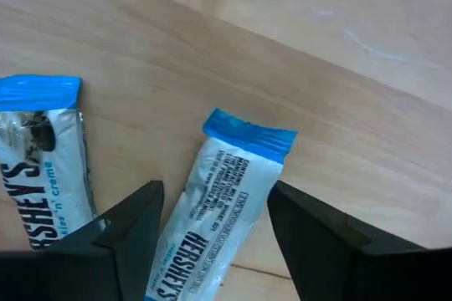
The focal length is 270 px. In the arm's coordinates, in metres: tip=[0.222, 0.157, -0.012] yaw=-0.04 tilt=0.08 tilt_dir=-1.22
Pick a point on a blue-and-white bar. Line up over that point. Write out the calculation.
Blue-and-white bar: pixel (209, 218)
Spot straight below the gripper: (222, 195)
Gap right in the image ≈ -0.006 m
Gap up in the image ≈ -0.004 m
Image right, in the arm's axes = (cos(yaw), sin(yaw)) = (cos(-0.04), sin(-0.04)) = (0.999, -0.040)
Image up, in the arm's axes = (-sin(yaw), cos(yaw)) = (0.040, 0.999)
Move = gap right · image right + gap up · image up = -0.006 · (0.999, -0.040) + (-0.004) · (0.040, 0.999) = (-0.006, -0.004) m
New position = tip + move = (0.222, 0.157) + (-0.006, -0.004) = (0.216, 0.153) m
Distance to move = √((-0.006)² + (-0.004)²) = 0.007 m
Lined up to begin with (within 0.02 m)? 0.007 < 0.02, so yes
